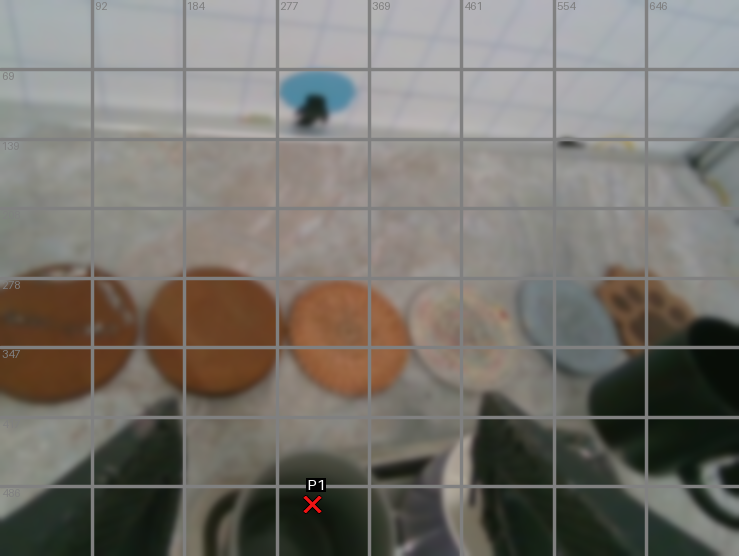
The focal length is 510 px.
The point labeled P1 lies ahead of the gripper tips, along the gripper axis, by 0.148 m.
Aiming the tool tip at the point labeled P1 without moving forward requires 0.008 m left and 0.230 m down.
